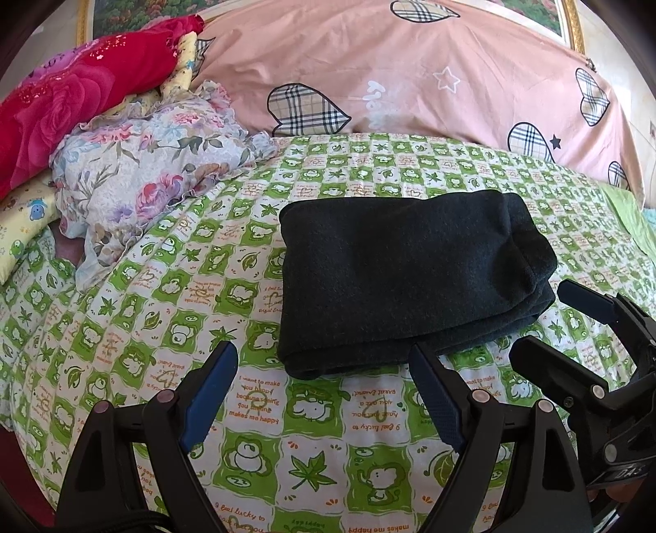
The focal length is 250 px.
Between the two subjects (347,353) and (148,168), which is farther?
(148,168)

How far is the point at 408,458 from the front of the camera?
0.117 metres

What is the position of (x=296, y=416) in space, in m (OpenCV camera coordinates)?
(-0.017, 0.091, 0.145)

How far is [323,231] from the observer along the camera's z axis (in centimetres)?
19.0

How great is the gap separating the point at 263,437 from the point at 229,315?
115mm

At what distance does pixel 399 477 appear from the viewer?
0.356ft

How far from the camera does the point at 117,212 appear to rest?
25.5 cm

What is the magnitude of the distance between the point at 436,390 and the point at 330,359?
0.066 metres

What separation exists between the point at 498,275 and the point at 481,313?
4.4 centimetres

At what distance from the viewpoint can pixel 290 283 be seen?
16.1cm

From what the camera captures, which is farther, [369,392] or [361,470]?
[369,392]

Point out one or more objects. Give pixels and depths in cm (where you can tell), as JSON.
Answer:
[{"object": "yellow pillow", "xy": [24, 217]}, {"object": "green-and-white patterned bedsheet", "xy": [204, 287], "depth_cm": 23.8}, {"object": "large pink duvet", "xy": [410, 74], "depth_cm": 36.7}, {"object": "red rose blanket", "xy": [69, 102]}, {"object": "dark pants", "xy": [405, 279], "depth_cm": 15.5}, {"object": "floral cloth", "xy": [156, 176], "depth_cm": 31.3}]

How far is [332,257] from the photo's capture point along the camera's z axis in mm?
172

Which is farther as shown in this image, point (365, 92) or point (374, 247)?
point (365, 92)

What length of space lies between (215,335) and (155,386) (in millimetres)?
71

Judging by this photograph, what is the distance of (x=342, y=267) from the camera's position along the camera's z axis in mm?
166

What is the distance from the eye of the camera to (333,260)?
17.0 cm

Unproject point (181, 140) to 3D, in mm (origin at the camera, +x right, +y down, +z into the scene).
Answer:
(-244, -234, 342)
